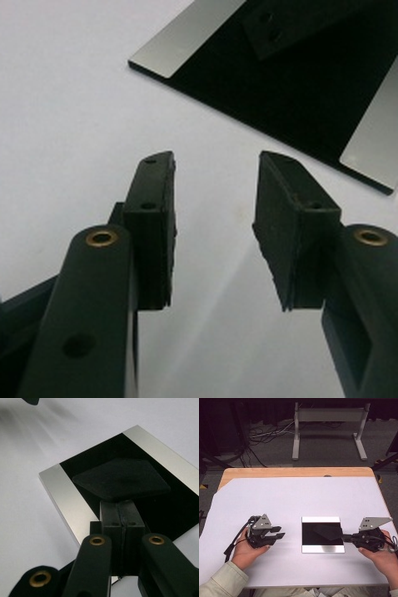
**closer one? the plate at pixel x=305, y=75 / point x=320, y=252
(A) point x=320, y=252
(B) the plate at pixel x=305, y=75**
(A)

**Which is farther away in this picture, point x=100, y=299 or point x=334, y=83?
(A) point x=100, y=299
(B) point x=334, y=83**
(B)

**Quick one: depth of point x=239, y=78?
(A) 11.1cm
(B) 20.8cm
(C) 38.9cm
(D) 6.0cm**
(B)

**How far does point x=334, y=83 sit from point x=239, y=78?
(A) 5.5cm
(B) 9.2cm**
(A)

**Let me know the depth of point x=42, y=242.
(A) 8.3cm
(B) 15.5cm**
(B)

